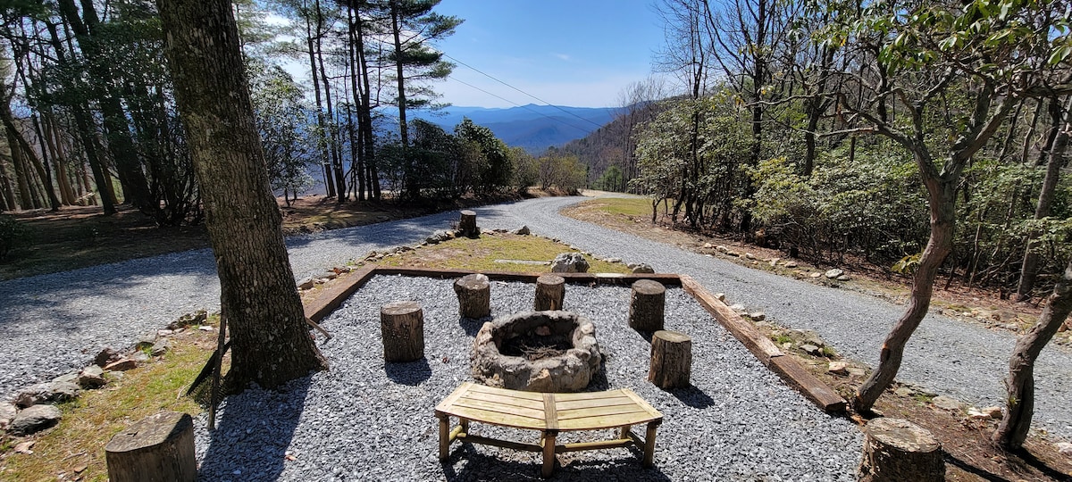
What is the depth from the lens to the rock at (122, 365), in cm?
340.0
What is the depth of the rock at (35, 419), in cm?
260.7
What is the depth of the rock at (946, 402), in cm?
332.1
